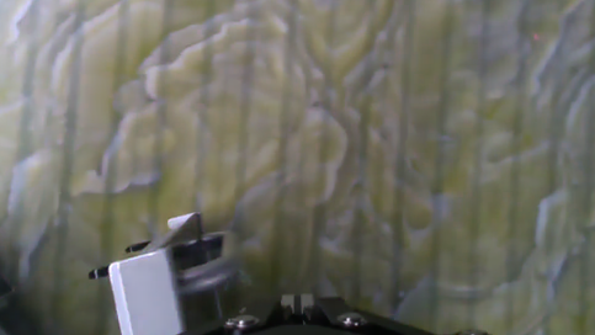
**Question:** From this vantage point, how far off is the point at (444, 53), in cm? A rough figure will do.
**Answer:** 56 cm

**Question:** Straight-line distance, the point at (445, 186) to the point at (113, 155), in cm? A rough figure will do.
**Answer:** 33 cm

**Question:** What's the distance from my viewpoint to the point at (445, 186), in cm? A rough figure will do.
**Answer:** 56 cm

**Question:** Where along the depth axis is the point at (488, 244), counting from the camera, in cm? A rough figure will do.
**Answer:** 57 cm

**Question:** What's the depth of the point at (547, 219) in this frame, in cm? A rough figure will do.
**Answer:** 57 cm

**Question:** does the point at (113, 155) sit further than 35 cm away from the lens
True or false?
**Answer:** true

